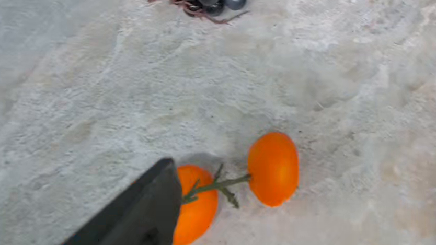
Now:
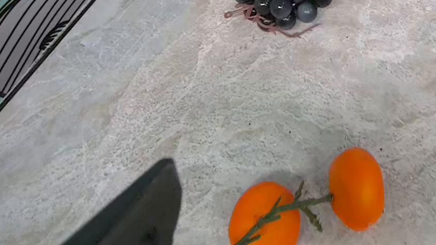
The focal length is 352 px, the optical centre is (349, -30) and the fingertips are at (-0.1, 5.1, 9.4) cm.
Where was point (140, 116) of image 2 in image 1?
[48, 102]
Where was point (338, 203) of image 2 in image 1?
[255, 183]
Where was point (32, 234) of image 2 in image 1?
out of view
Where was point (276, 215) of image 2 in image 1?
[194, 196]
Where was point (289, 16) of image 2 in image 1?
[217, 3]
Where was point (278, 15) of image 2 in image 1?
[205, 2]
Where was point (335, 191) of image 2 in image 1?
[253, 172]
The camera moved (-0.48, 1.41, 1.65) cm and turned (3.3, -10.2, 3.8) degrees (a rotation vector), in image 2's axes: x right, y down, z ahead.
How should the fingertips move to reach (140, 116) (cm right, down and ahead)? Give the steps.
In image 1: (48, 102)
Lens distortion: small
Without the rotation = (48, 102) rotated by (-3.3, 10.2, -3.8) degrees = (146, 124)
Disparity in y = 124 − 116 = 8 px, too small to triangulate
Depth by eye ≈ 27.6 cm
Right of the camera ≈ -16.4 cm
Down from the camera ≈ 10.7 cm
Offset = (right, down, depth) − fingertips = (-16.4, 10.7, 27.6) − (-0.1, 5.1, 9.4) = (-16.3, 5.6, 18.2) cm
If I closed now, would that point be between the fingertips? no
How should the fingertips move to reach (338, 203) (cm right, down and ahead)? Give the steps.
In image 1: (255, 183)
Lens distortion: small
Without the rotation = (255, 183) rotated by (-3.3, 10.2, -3.8) degrees = (332, 209)
Disparity in x = 332 − 338 = -6 px, too small to triangulate
Depth by eye ≈ 21.9 cm
Right of the camera ≈ -0.7 cm
Down from the camera ≈ 13.6 cm
Offset = (right, down, depth) − fingertips = (-0.7, 13.6, 21.9) − (-0.1, 5.1, 9.4) = (-0.6, 8.5, 12.5) cm
If I closed now, would that point be between the fingertips? no
